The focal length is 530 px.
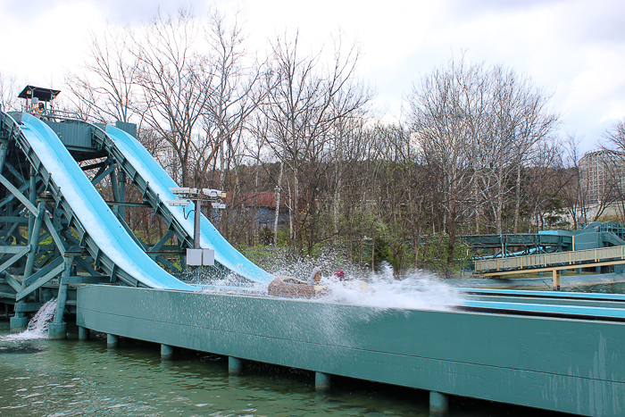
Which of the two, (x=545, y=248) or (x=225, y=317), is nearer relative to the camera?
(x=225, y=317)

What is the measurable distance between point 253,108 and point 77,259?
11.2 metres

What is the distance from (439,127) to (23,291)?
23.8 metres

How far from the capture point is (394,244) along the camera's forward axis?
2348 centimetres

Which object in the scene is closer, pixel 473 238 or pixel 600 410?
pixel 600 410

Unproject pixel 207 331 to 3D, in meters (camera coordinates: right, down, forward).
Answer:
(-2.03, 2.39, 10.22)

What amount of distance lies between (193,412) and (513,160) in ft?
105

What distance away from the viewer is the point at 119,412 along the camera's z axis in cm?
779

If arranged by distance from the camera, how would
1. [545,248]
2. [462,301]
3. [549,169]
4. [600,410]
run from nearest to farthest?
[600,410] → [462,301] → [545,248] → [549,169]

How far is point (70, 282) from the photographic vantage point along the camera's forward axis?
14.0 m

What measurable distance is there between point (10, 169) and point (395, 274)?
15.2 metres

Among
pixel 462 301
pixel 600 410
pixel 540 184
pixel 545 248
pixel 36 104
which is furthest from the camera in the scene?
pixel 540 184

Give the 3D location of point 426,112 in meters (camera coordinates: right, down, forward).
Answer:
(7.06, -5.92, 32.72)

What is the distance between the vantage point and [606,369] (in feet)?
19.5

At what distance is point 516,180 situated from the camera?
38344 millimetres

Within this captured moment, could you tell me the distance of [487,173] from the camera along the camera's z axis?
33.8 m

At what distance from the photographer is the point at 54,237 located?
49.2 ft

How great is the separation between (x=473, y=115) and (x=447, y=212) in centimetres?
752

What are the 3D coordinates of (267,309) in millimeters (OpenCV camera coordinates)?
(-792, 1773, 9273)

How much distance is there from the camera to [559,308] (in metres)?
7.45

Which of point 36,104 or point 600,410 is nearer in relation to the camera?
point 600,410

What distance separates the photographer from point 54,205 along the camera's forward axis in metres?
16.1

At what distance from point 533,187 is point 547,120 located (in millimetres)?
6262
